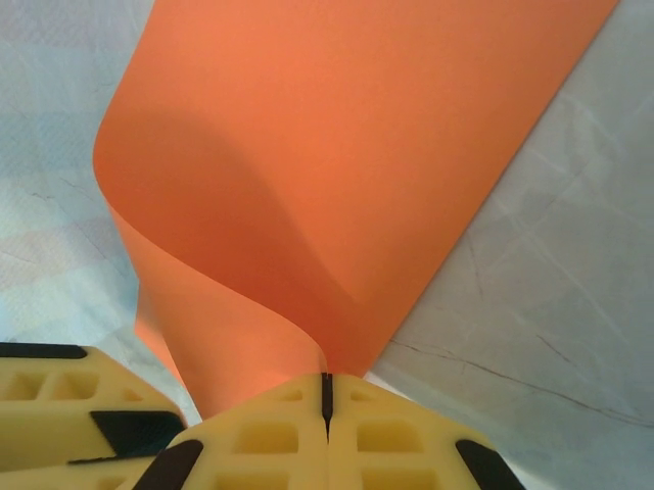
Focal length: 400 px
The gripper's remaining advance to be level with the paper @ <337, 153> is 18 millimeters.
To be in line with the paper @ <337, 153>, the fingertips should slide 2 millimeters right.
